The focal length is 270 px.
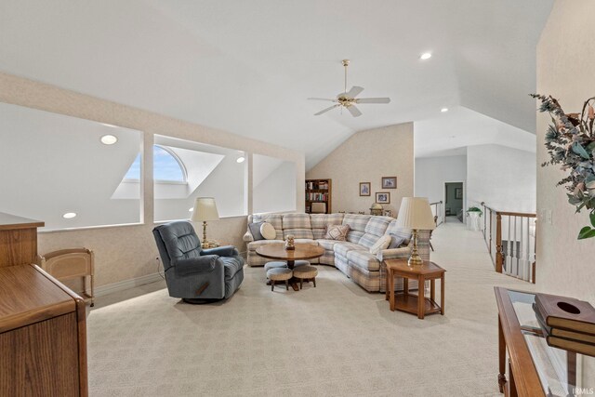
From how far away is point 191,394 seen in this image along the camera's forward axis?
1.78 meters

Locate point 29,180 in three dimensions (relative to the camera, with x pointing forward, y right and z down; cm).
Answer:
(351, -348, -23)

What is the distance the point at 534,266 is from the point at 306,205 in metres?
5.71

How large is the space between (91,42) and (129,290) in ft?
9.93

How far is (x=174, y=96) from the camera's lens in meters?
3.94

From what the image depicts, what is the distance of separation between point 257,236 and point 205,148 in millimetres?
2019

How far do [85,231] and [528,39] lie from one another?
5196 millimetres

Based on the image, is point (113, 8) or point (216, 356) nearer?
point (216, 356)

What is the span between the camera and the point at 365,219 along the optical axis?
5.24 meters

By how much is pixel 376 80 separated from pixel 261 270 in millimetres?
3685

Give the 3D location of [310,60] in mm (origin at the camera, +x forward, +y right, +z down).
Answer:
(3662, 170, -1862)

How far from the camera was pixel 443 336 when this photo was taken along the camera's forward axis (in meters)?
2.50

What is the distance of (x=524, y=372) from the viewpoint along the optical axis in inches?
37.7

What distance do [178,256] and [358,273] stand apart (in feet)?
7.91

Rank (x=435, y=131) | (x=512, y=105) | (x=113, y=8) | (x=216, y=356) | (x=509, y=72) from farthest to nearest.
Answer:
(x=435, y=131)
(x=512, y=105)
(x=509, y=72)
(x=113, y=8)
(x=216, y=356)

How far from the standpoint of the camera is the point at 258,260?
501 centimetres

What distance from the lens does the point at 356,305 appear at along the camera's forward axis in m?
3.21

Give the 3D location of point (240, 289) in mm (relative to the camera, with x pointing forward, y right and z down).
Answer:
(3738, -790, 1258)

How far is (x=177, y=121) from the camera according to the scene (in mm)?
4398

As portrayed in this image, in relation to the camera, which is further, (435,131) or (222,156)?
(435,131)

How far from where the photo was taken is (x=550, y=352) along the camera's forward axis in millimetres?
1035

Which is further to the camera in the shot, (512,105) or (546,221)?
(512,105)

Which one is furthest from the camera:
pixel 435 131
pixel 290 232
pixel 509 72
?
pixel 435 131
